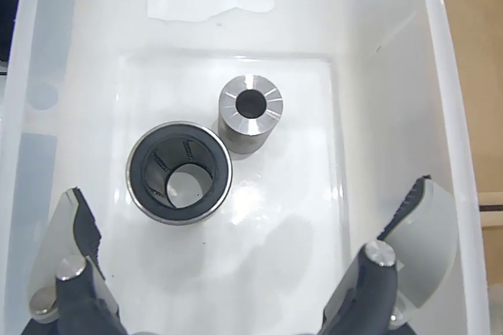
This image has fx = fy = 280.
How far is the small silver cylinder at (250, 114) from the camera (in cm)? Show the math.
True span ≈ 3.6 cm
Edges: (219, 113), (281, 115)
Span in pixels = √((281 - 219)² + (115 - 113)²) = 62 px
Depth = focal length × true span / span in pixels = 280 × 3.6 / 62 = 16.3 cm
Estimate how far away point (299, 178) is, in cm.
21.1
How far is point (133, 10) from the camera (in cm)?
17.9
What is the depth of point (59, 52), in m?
0.142
